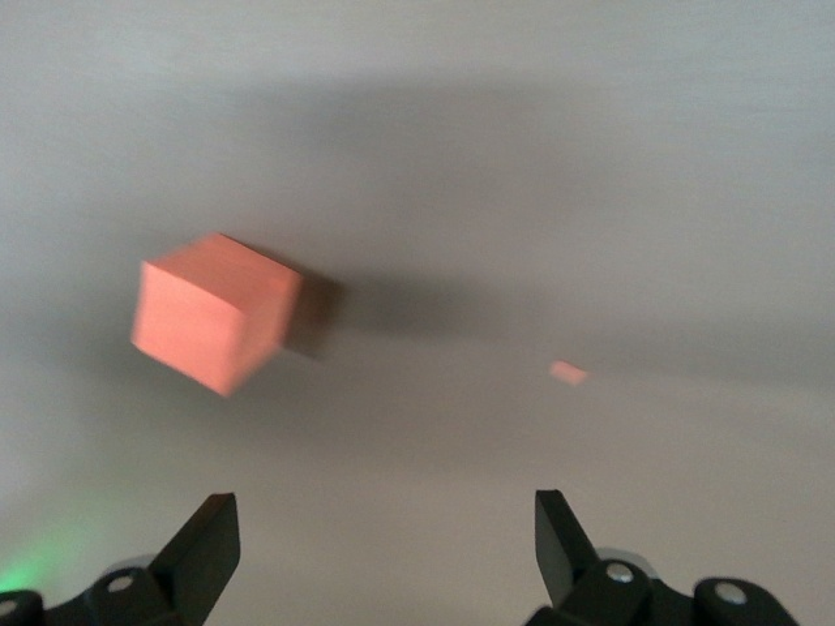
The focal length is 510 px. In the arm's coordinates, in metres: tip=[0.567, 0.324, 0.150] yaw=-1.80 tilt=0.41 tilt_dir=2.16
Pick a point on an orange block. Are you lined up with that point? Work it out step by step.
Orange block: at (215, 300)
Spot straight below the gripper: (472, 318)
Offset right in the picture ~ -0.118 m
Offset up in the picture ~ 0.027 m
Picture right, in the arm's axes = (cos(yaw), sin(yaw)) = (cos(-1.80), sin(-1.80)) = (-0.227, -0.974)
Picture up, in the arm's axes = (-sin(yaw), cos(yaw)) = (0.974, -0.227)
Move = offset right * picture right + offset up * picture up = -0.118 * (-0.227, -0.974) + 0.027 * (0.974, -0.227) = (0.053, 0.109) m
Goal = tip + move = (0.567, 0.324) + (0.053, 0.109) = (0.620, 0.433) m
Length of the move = sqrt(0.053**2 + 0.109**2) = 0.121 m
Lined up (within 0.02 m)? 0.121 >= 0.02, so no
